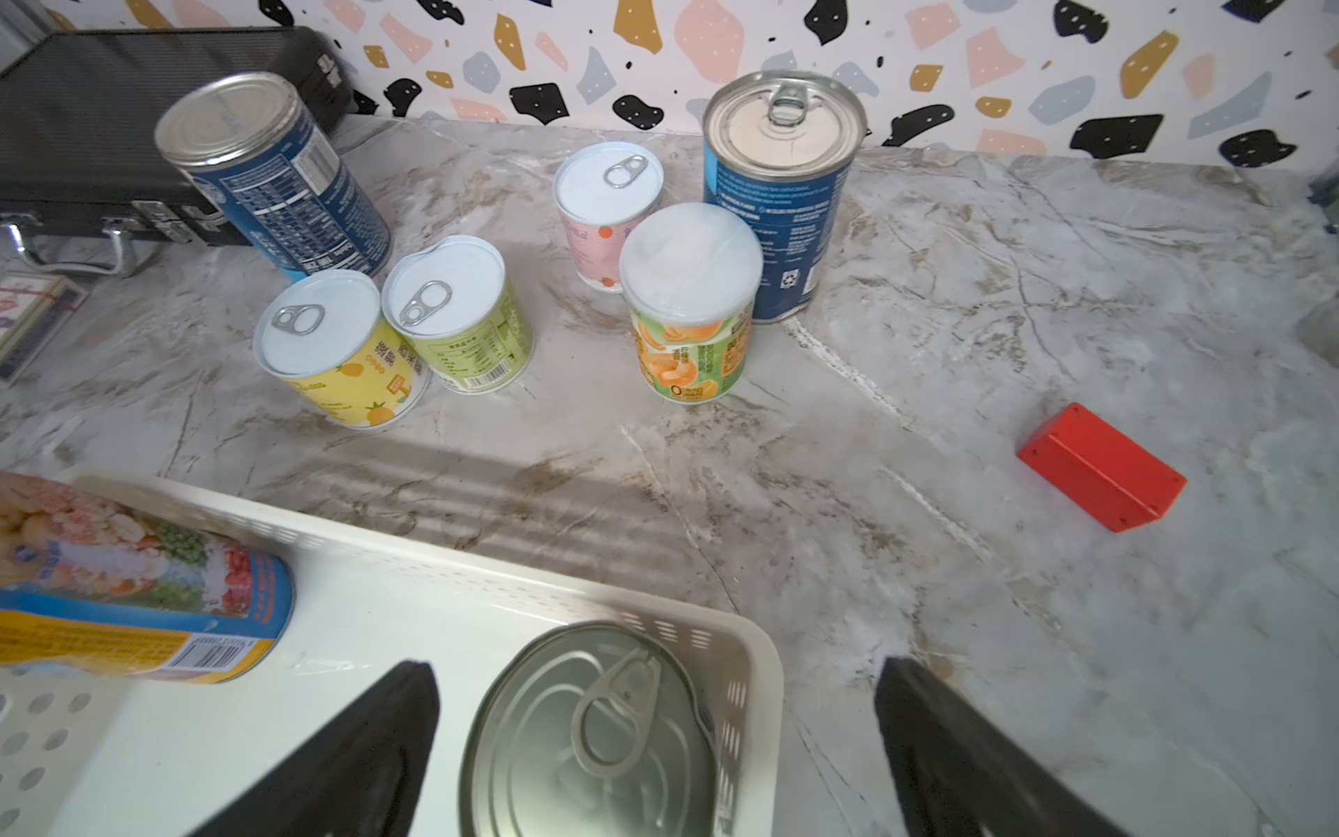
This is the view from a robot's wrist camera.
How far is the white-lidded can at pixel column 448, row 300 from me, looking through this camera in cm? Digits only.
28.1
What would you say the width of the white-lidded can at pixel column 448, row 300 is in cm? Digits only.
6.3
